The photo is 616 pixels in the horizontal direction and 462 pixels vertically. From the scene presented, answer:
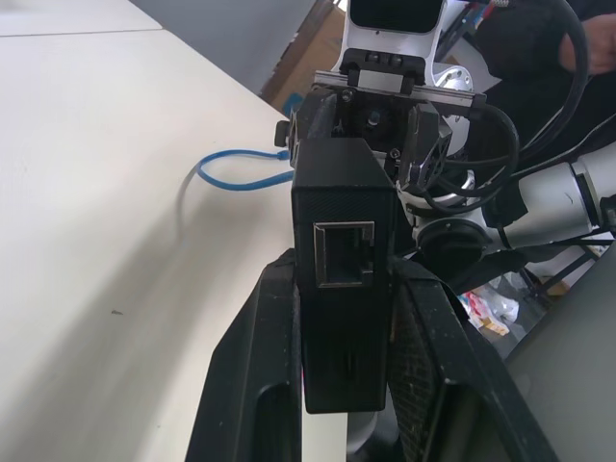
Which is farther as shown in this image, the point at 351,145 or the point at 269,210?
the point at 269,210

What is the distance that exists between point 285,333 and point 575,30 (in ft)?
0.715

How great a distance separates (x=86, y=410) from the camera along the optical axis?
0.168m

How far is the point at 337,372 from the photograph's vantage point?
86 millimetres

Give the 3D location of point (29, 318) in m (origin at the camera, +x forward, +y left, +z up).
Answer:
(0.180, 0.134, -0.041)

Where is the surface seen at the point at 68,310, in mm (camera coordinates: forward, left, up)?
(194, 124, -40)

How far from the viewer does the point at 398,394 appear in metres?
0.078

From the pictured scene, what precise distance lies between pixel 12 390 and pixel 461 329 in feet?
0.597

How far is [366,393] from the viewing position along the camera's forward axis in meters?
0.088

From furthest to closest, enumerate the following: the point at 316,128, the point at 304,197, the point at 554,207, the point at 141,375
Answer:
the point at 554,207 → the point at 141,375 → the point at 316,128 → the point at 304,197

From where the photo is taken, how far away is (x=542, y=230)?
340 millimetres

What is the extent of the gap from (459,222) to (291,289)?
0.306 meters

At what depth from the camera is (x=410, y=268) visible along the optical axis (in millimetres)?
85

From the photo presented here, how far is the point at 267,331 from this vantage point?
0.215 ft

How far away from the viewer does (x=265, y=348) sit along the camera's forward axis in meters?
0.062

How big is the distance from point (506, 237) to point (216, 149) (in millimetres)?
305

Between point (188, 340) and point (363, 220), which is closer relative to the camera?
point (363, 220)

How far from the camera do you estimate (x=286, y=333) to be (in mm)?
65

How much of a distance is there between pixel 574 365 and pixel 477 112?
23.1 cm

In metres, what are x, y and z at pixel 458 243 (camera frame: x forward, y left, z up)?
(0.359, -0.143, -0.011)

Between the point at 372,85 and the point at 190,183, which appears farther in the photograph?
the point at 190,183

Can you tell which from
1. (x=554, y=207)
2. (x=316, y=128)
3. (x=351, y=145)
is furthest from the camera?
(x=554, y=207)

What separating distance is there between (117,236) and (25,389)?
109mm
